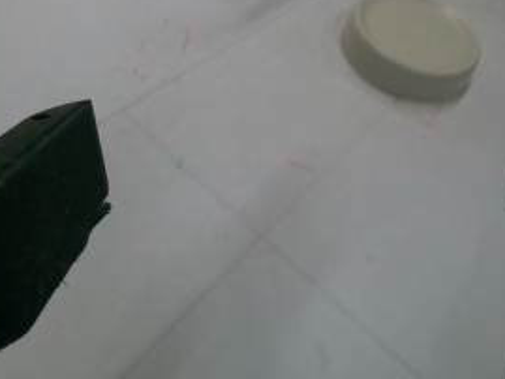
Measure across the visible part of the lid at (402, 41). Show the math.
Physical size ≈ 8.0 cm
Opposite edges: (349, 15), (470, 75)
Size in pixels = √((470 − 349)² + (75 − 15)²) = 135 px
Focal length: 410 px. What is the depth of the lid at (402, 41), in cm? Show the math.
Depth = focal length × physical size / size in pixels = 410 × 8.0 / 135 = 24.3 cm
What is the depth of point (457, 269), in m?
0.181
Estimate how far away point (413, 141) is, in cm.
22.0
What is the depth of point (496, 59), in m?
0.278
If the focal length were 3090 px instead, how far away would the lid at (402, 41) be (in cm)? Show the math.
Depth = focal length × physical size / size in pixels = 3090 × 8.0 / 135 = 183.1 cm
